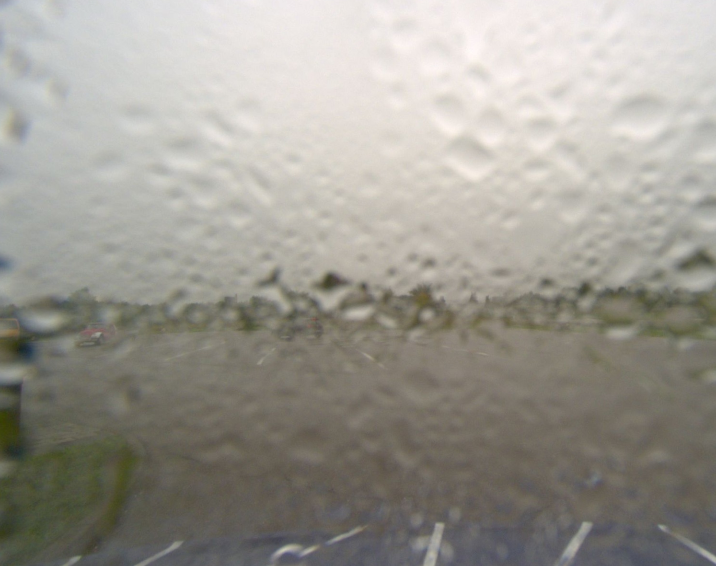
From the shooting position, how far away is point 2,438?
208 inches

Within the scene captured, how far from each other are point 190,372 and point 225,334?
30863 mm

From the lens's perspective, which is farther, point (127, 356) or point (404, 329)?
point (404, 329)

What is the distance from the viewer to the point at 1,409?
5313mm

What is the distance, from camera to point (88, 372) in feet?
51.3

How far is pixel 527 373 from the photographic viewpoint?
389 inches

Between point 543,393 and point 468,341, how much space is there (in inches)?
546

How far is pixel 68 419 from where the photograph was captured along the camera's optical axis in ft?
26.9

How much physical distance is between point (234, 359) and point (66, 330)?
85.9 metres

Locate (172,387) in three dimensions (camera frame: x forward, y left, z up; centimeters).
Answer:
(1151, 433, -254)

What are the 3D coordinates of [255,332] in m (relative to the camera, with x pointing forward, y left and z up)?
(44.05, 9.24, -4.83)

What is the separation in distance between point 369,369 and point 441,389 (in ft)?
13.4

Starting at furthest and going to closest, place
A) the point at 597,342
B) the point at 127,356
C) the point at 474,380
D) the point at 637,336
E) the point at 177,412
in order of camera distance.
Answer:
the point at 127,356, the point at 637,336, the point at 597,342, the point at 474,380, the point at 177,412

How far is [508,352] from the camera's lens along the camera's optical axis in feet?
49.5

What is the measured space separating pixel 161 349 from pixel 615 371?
23.0 m

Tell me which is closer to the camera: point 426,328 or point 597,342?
point 597,342

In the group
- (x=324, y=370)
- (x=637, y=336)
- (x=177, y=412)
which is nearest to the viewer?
(x=177, y=412)

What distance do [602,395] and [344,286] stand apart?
72956 mm

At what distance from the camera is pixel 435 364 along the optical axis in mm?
12600

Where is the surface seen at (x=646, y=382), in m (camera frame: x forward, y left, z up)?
(7.88, -5.90, -2.02)

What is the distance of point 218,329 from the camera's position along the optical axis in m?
54.7

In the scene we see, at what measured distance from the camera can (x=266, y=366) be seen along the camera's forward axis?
589 inches
